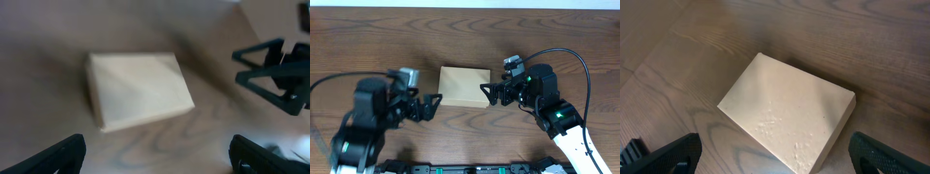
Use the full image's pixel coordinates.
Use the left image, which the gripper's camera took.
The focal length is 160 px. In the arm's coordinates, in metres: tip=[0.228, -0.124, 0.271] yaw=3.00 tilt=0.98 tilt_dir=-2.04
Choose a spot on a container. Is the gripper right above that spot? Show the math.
Container: pixel (140, 89)
Where the gripper would land: (96, 156)
Error right in the picture ~ 0.053 m
Error up in the picture ~ 0.119 m
Picture right, in the arm's axes = (cos(yaw), sin(yaw)) = (cos(3.00), sin(3.00)) = (-0.990, 0.141)
Picture up, in the arm's axes = (-sin(yaw), cos(yaw)) = (-0.141, -0.990)
Move = error right * picture right + error up * picture up = 0.053 * (-0.990, 0.141) + 0.119 * (-0.141, -0.990) = (-0.069, -0.110) m
New position = tip + move = (0.228, -0.124) + (-0.069, -0.110) = (0.159, -0.234) m
Length of the move = sqrt((-0.069)**2 + (-0.110)**2) = 0.130 m
Lined up (within 0.02 m)? 0.130 >= 0.02, so no
